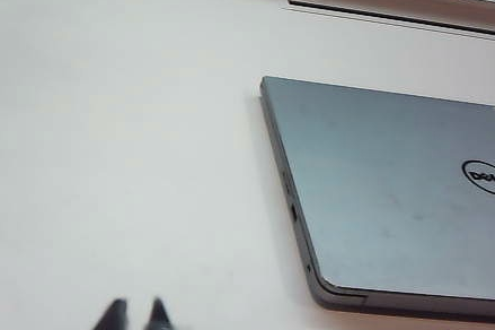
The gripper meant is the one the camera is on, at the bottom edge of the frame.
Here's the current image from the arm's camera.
[request] In the direction the gripper is pointing, how far off is the dark oval logo at (488, 177)? Reply in plain English.
[reply] Depth-wise, along the approach, the dark oval logo at (488, 177) lies in front of the fingers by 10.1 inches.
[request] Should you shift left or right to be lined up with the dark oval logo at (488, 177)? Reply in plain English.
[reply] The side of the gripper that the dark oval logo at (488, 177) is on is the right.
